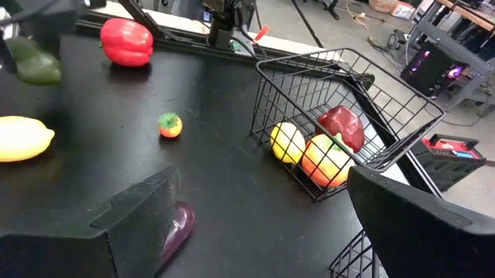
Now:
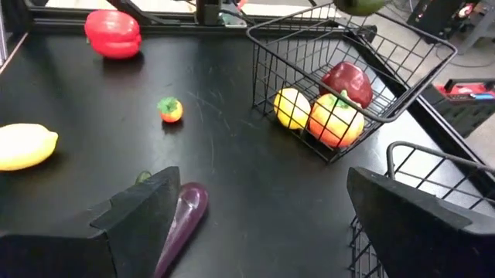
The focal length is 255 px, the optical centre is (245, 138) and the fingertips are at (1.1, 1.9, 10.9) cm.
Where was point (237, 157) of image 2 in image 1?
[228, 181]
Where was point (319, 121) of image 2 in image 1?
[312, 160]
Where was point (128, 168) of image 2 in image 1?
[119, 178]
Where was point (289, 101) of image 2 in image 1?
[286, 136]
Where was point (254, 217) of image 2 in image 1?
[237, 245]
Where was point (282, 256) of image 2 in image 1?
out of view
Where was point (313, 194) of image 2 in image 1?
[297, 231]
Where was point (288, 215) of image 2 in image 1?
[269, 248]
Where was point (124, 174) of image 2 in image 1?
[114, 184]
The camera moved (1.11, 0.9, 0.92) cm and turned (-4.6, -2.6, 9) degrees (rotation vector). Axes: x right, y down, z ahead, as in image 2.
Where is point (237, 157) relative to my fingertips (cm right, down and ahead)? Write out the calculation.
Same point in image 1: (228, 181)
Lens distortion: small
Corrected for the turn = (228, 181) rotated by (4.6, 2.6, -9) degrees = (245, 161)
Shift in x = 245 - 237 = 8 px, too small to triangulate
Estimated depth ≈ 35.7 cm
Right of the camera = (x - centre x) × depth / focal length = (237 - 245) × 35.7 / 255 = -1.1 cm
Down from the camera = (y - centre y) × depth / focal length = (157 - 138) × 35.7 / 255 = 2.7 cm
From the fingertips = (right, down, depth) - fingertips = (-1.1, 2.7, 35.7) - (1.1, 1.9, 10.9) = (-2.2, 0.8, 24.8) cm
Between the fingers? no
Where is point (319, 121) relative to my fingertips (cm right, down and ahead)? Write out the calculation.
Same point in image 1: (312, 160)
Lens distortion: small
Corrected for the turn = (312, 160) rotated by (4.6, 2.6, -9) degrees = (325, 128)
Shift in y = 128 - 121 = 7 px, too small to triangulate
Estimated depth ≈ 35.9 cm
Right of the camera = (x - centre x) × depth / focal length = (319 - 245) × 35.9 / 255 = 10.4 cm
Down from the camera = (y - centre y) × depth / focal length = (121 - 138) × 35.9 / 255 = -2.4 cm
From the fingertips = (right, down, depth) - fingertips = (10.4, -2.4, 35.9) - (1.1, 1.9, 10.9) = (9.3, -4.3, 25.0) cm
Between the fingers? no
